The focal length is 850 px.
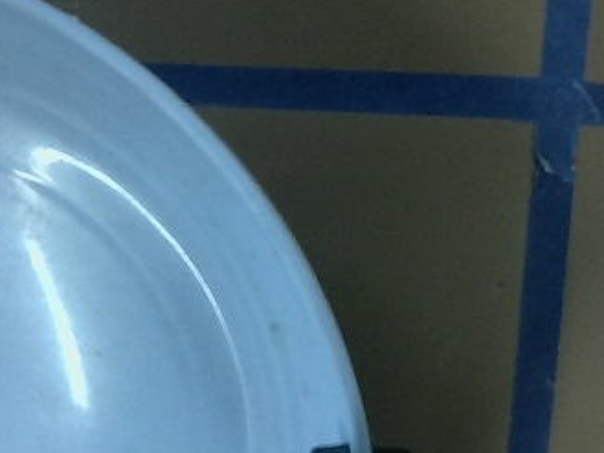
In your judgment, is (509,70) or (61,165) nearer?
(61,165)

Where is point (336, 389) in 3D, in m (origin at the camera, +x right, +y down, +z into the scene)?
(0.006, 0.029, 0.154)

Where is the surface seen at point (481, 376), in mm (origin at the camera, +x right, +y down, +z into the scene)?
(44, 37, 211)

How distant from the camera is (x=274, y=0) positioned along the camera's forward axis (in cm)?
19.7

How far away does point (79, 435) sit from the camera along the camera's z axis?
0.583ft

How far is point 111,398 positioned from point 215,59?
0.082 meters

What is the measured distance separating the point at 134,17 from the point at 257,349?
0.088 m

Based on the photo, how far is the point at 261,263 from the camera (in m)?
0.159

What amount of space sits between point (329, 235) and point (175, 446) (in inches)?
2.45

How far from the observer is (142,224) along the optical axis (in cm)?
16.8

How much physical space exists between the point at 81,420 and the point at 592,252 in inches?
4.78

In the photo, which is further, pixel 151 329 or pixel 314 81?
pixel 314 81

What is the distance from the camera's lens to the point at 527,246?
0.203 m

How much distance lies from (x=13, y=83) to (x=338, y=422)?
0.290ft

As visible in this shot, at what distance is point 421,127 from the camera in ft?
0.656

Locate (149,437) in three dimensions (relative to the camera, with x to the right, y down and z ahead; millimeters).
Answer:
(-31, 43, 176)

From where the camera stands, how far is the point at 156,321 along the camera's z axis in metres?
0.171

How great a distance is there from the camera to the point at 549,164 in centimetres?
19.9

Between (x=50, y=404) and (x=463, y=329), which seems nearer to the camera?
(x=50, y=404)

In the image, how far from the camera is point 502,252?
20.4 cm

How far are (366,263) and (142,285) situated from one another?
0.061m
